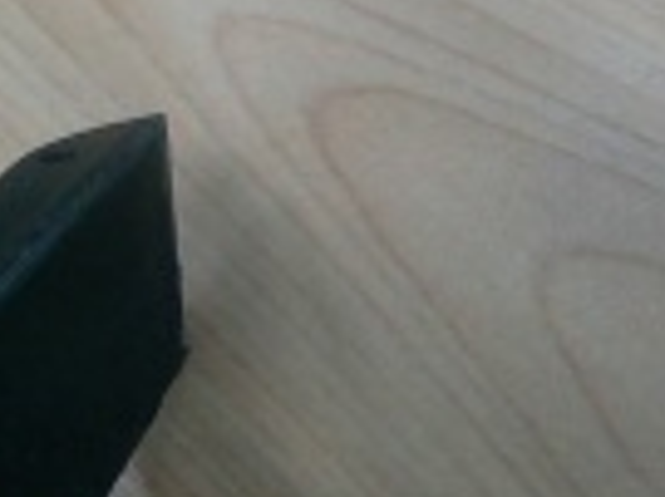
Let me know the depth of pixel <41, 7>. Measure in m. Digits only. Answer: 0.124
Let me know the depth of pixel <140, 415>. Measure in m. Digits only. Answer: 0.090
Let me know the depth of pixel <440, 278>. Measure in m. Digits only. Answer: 0.106
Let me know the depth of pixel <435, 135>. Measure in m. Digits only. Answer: 0.112
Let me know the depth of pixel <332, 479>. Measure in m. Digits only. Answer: 0.100
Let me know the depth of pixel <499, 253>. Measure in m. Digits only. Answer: 0.106
